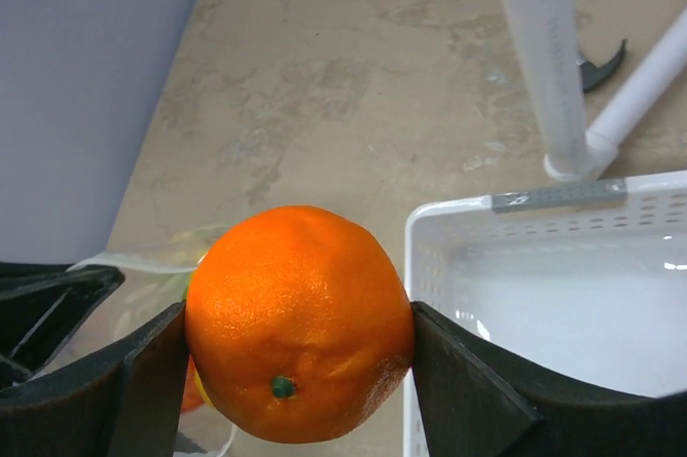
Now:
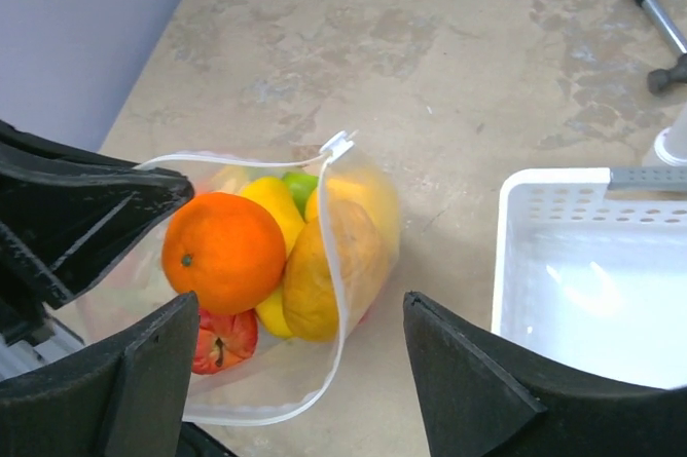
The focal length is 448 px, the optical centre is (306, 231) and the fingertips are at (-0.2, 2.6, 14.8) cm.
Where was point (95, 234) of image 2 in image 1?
[41, 325]
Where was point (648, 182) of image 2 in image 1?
[523, 204]
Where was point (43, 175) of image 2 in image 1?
out of view
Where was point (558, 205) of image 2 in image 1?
[467, 229]
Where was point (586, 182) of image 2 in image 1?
[474, 209]
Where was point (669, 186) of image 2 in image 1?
[542, 205]
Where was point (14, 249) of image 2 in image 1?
out of view
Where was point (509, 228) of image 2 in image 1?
[422, 254]
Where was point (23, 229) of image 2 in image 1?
out of view
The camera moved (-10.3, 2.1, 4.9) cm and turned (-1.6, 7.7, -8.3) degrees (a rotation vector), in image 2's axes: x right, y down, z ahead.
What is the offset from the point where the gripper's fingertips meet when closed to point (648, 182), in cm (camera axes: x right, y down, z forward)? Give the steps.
In image 1: (523, 204)
Lens distortion: small
Without the rotation = (523, 204) rotated by (1.6, -7.7, 8.3) degrees = (456, 219)
Shift in x = 456 − 648 = -192 px
Pixels from centre = 456 − 306 = 150 px
Depth = (focal length × move right − pixels from centre × move ahead) / shift = (448 × (-10.3) − 150 × 4.9) / (-192) = (-4614.4 − 735) / (-192) = -5349.4 / (-192) = 27.9 cm
Right of the camera ≈ 21.6 cm
Down from the camera ≈ -3.1 cm
From the fingertips = (right, down, depth) − fingertips = (21.6, -3.1, 27.9) − (-0.2, 2.6, 14.8) = (21.8, -5.7, 13.1) cm
Between the fingers? no
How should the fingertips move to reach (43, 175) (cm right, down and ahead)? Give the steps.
In image 1: out of view, so can't triangulate
Depth ≈ 17.1 cm
Right of the camera = (x − centre x) × depth / focal length = (43 − 306) × 17.1 / 448 = -10.0 cm
Down from the camera = (y − centre y) × depth / focal length = (175 − 231) × 17.1 / 448 = -2.1 cm
From the fingertips = (right, down, depth) − fingertips = (-10.0, -2.1, 17.1) − (-0.2, 2.6, 14.8) = (-9.8, -4.7, 2.3) cm
Between the fingers? no
